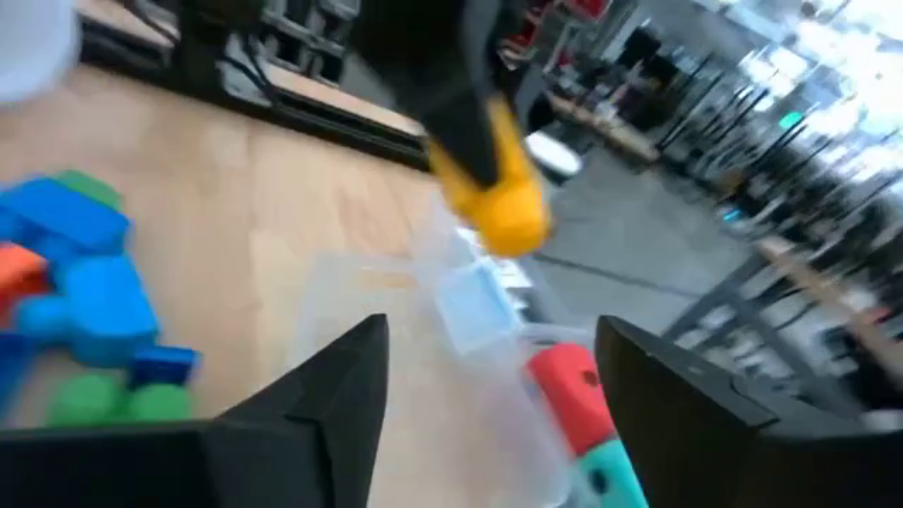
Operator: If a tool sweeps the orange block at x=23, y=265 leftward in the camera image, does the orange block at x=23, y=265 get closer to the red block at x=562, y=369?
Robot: no
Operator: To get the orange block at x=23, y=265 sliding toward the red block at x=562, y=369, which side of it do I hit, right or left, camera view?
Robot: left
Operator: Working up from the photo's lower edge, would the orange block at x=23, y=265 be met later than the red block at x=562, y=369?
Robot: yes
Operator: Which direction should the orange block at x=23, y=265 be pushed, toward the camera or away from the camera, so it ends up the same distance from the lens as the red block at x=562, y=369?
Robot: away from the camera
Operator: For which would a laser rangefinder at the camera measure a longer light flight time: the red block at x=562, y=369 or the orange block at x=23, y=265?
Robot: the red block
